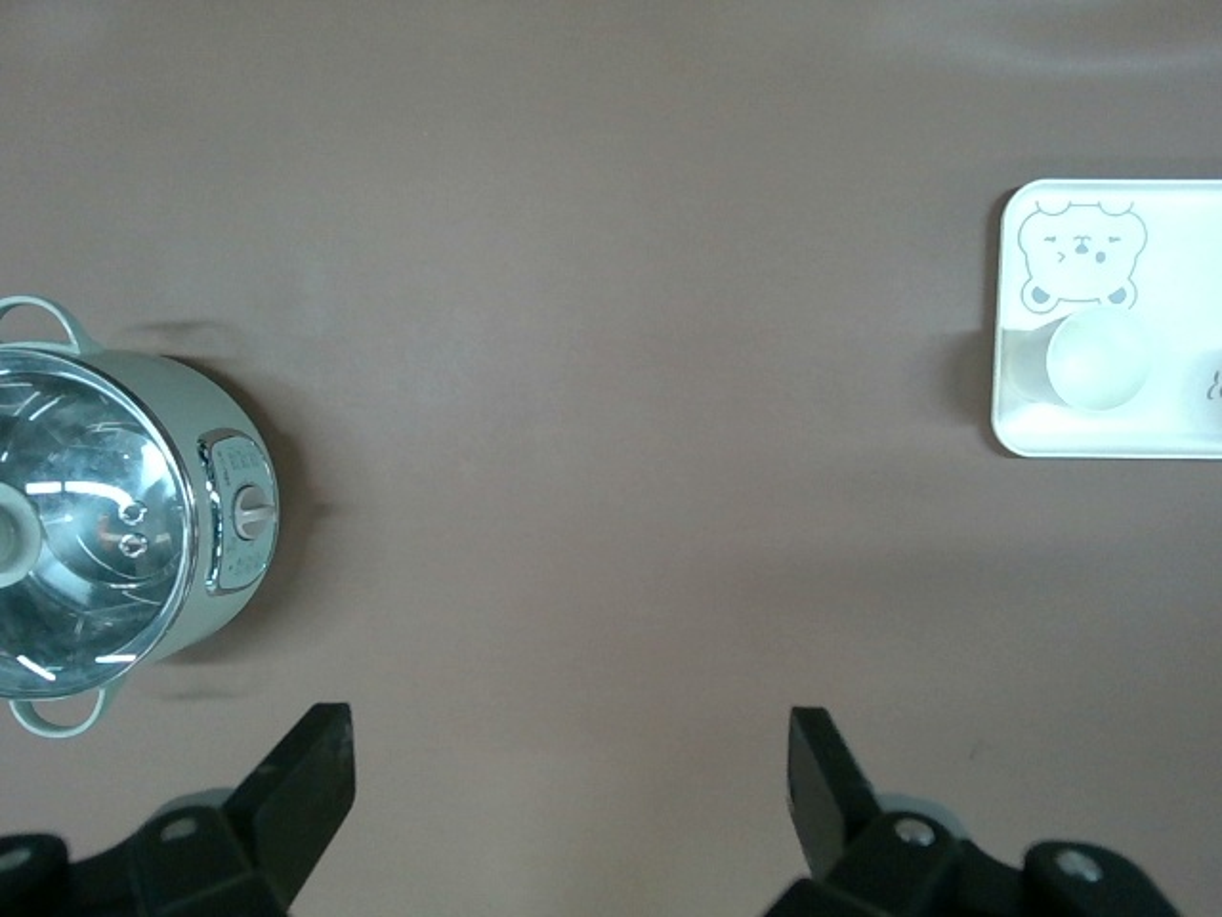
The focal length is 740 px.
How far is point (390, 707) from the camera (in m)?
0.640
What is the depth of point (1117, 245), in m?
0.593
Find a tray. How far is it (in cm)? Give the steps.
Pixel: (1068, 430)
Edge pixels: (1106, 180), (1106, 457)
Apparent size = 457 - 180 = 277 px
Physical size ~ 22.2 cm
Depth = focal length * physical size / apparent size = 740 * 22.2 / 277 = 59.3 cm
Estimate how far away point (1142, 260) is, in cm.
59.4
